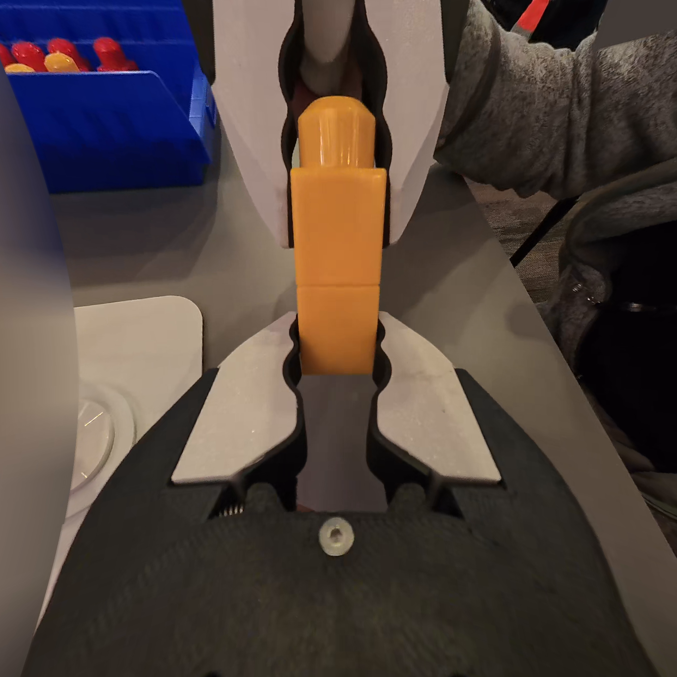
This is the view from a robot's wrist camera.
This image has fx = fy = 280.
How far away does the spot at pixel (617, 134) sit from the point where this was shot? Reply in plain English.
Along the camera's viewing axis, the spot at pixel (617, 134) is 24.2 cm out.

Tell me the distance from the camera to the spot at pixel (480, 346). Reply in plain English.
The camera sees the spot at pixel (480, 346) at a depth of 24.1 cm.

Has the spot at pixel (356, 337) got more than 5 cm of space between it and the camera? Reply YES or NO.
YES

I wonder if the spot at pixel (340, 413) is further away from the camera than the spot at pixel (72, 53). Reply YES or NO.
NO

